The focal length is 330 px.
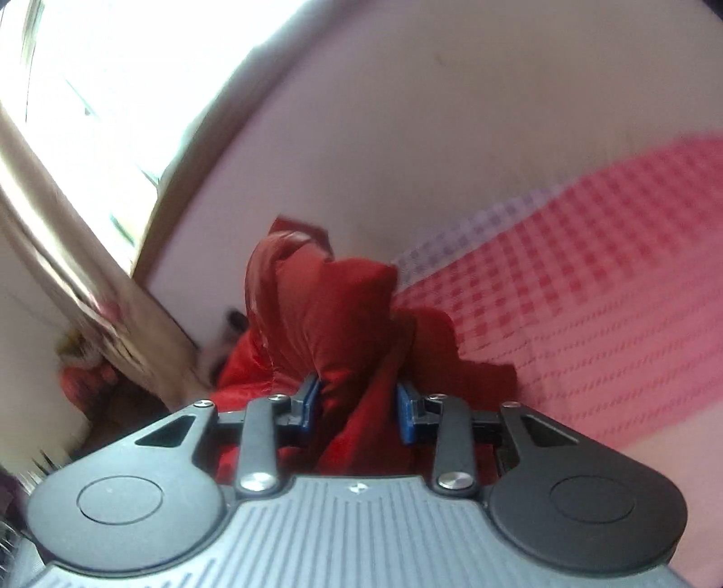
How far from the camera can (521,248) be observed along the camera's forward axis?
361mm

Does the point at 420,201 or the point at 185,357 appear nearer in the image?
the point at 420,201

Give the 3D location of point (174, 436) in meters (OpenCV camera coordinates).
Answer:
(-0.045, 0.032, 0.072)

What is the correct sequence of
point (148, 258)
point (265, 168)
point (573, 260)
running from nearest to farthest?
point (573, 260) → point (265, 168) → point (148, 258)

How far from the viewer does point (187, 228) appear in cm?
66.0

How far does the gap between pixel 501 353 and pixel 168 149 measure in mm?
781

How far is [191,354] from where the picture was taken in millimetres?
986

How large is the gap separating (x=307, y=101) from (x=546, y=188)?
1.114ft

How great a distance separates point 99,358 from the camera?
105.7cm

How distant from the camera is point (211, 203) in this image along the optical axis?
0.590 meters

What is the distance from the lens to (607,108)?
0.262m

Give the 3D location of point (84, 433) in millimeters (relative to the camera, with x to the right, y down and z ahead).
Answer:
(-994, 466, 904)

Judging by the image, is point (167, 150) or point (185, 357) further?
point (185, 357)

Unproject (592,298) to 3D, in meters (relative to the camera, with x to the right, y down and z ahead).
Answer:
(0.207, -0.009, 0.240)

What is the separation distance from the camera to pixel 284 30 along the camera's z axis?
13.48 inches

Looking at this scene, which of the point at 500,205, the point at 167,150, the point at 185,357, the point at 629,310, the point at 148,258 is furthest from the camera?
the point at 185,357

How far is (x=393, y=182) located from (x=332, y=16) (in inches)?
9.92

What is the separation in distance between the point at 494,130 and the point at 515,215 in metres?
0.114

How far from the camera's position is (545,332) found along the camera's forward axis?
10.25 inches

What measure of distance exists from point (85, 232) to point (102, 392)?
652 mm

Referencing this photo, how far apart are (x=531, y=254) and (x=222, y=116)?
49.4 cm

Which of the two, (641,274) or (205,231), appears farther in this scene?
(205,231)

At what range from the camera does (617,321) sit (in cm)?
20.6
